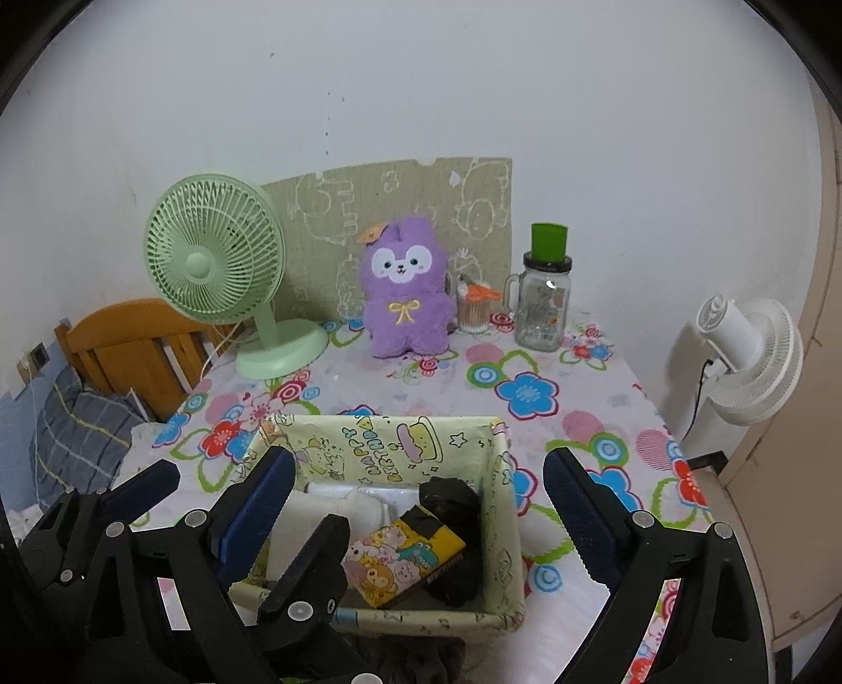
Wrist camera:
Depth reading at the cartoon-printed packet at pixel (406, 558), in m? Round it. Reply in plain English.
Roughly 0.18 metres from the viewpoint.
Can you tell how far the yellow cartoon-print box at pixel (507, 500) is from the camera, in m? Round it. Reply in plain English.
0.18 metres, roughly.
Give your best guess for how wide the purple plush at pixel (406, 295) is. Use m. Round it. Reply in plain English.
I'd say 0.12 metres.
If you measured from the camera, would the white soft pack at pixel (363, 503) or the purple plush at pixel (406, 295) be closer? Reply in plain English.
the white soft pack
